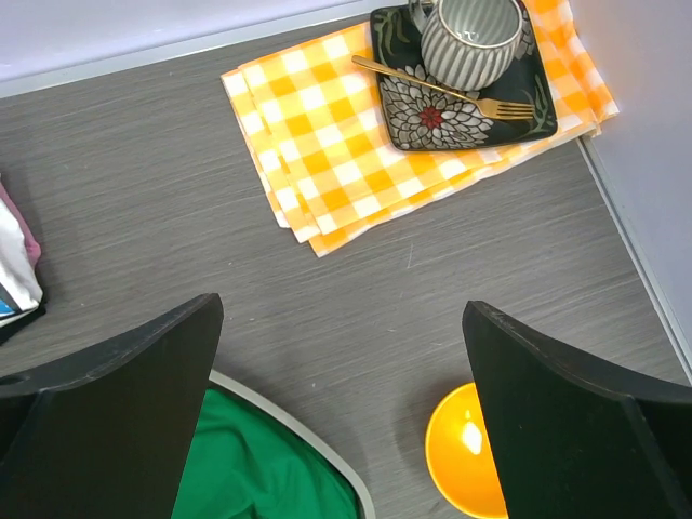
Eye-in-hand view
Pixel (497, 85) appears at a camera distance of 49.2 cm.
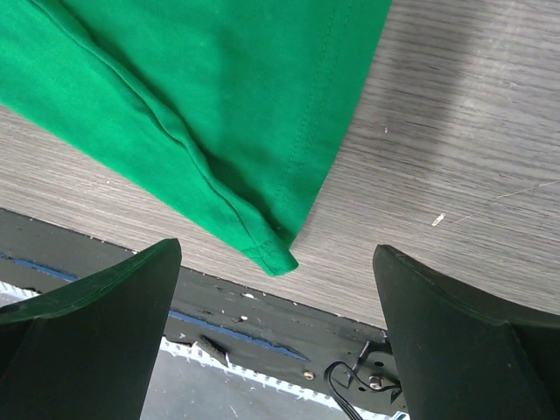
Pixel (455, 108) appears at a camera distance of 13.6 cm.
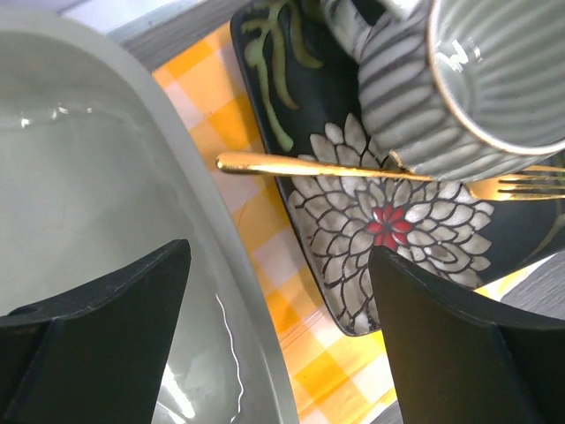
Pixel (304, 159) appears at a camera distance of 18.5 cm.
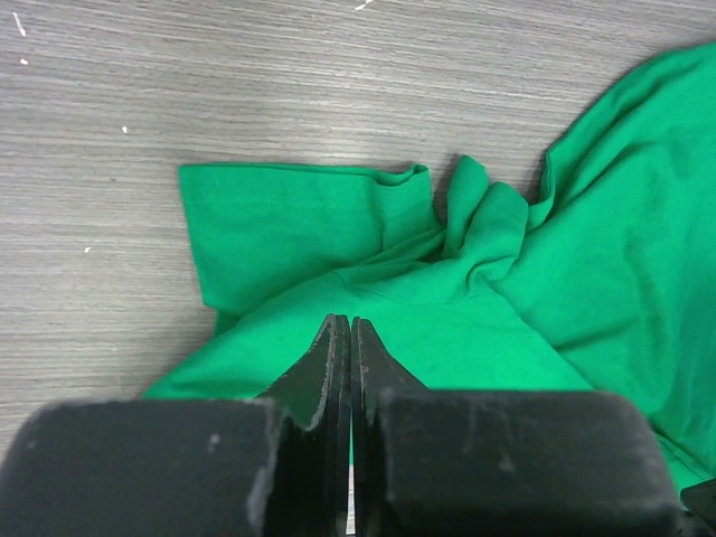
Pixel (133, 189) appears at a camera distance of 25.0 cm.
